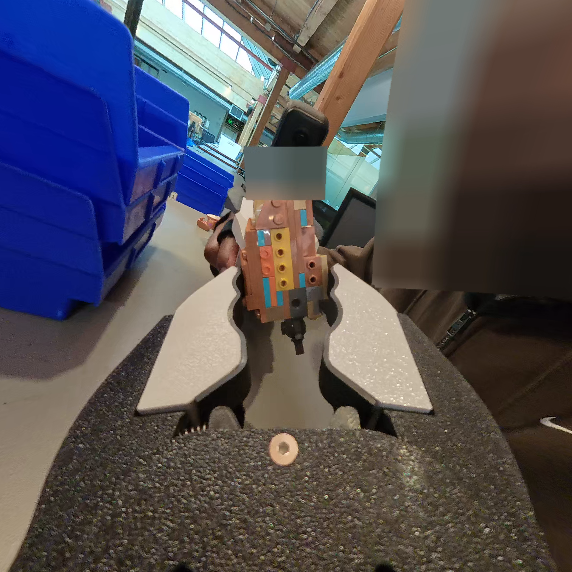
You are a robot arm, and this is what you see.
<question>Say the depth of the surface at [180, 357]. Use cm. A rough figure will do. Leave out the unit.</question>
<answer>7</answer>
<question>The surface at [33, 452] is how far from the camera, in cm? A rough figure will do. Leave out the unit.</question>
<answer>11</answer>
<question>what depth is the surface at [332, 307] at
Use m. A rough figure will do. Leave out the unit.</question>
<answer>0.10</answer>
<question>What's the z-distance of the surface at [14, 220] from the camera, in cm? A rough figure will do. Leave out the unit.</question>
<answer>13</answer>
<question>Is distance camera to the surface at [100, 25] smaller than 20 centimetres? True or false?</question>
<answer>true</answer>
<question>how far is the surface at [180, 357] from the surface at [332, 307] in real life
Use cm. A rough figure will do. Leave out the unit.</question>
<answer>6</answer>
